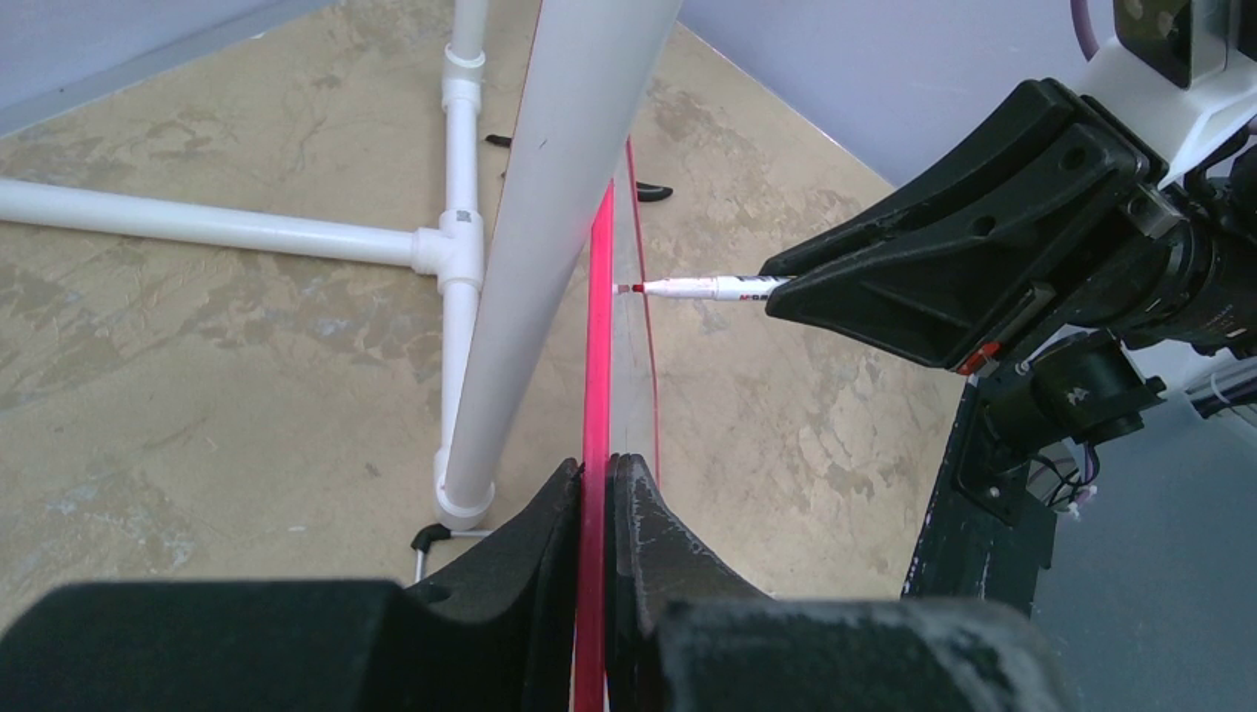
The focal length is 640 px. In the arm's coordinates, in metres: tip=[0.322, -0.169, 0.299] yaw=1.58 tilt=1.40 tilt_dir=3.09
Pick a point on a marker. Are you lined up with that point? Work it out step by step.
Marker: at (691, 288)
Spot straight below the gripper: (472, 637)
Offset right in the image: about 0.047 m
Offset up in the image: about 0.099 m
Image right, in the arm's axes = (cos(yaw), sin(yaw)) = (cos(1.58), sin(1.58)) = (-0.009, 1.000)
Image up, in the arm's axes = (-sin(yaw), cos(yaw)) = (-1.000, -0.009)
Move = offset right * image right + offset up * image up = 0.047 * (-0.009, 1.000) + 0.099 * (-1.000, -0.009) = (-0.099, 0.046) m
Target = tip + move = (0.322, -0.169) + (-0.099, 0.046) = (0.223, -0.123) m
Distance to move = sqrt((-0.099)^2 + 0.046^2) = 0.109 m
Lined up (within 0.02 m)? 0.109 >= 0.02, so no
